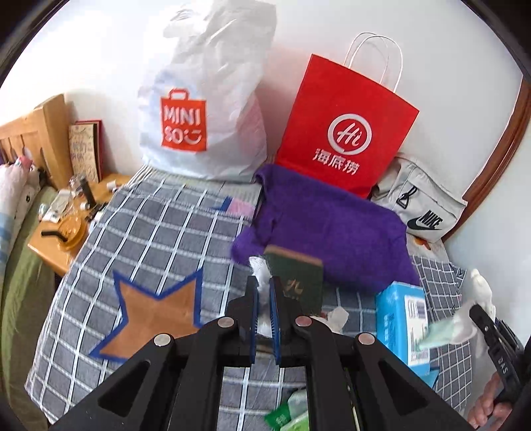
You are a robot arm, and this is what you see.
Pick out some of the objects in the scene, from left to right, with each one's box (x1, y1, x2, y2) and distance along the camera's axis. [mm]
1. purple towel: [232, 164, 419, 294]; 370 mm
2. dark green book: [264, 245, 323, 316]; 230 mm
3. red paper bag: [276, 55, 419, 198]; 314 mm
4. white Nike bag: [371, 153, 467, 242]; 386 mm
5. blue tissue box: [376, 282, 430, 377]; 223 mm

